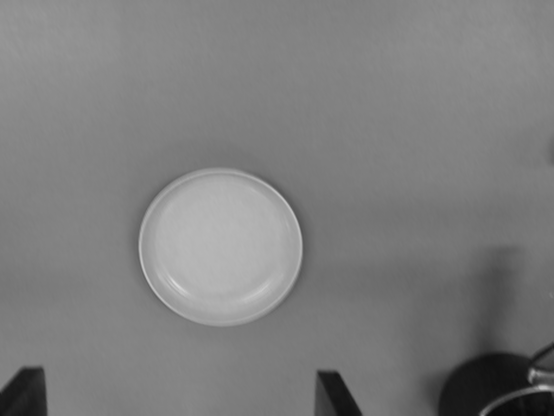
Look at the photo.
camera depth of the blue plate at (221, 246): 0.581m
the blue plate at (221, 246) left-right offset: right: 0.022m
